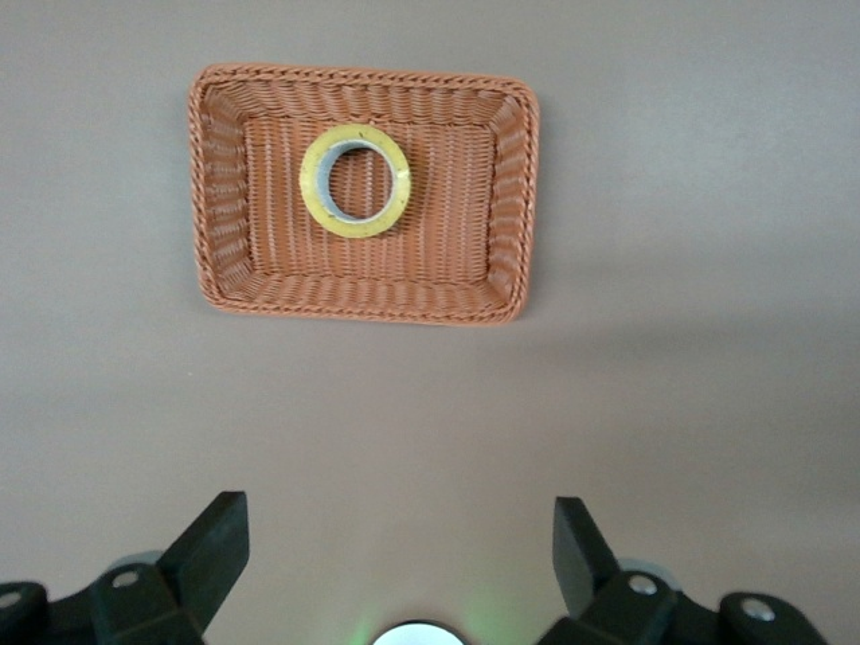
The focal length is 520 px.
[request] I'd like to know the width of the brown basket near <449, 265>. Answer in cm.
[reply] 24.4 cm
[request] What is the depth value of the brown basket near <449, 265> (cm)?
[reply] 59.3 cm
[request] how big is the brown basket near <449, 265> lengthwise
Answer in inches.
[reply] 13.5 in
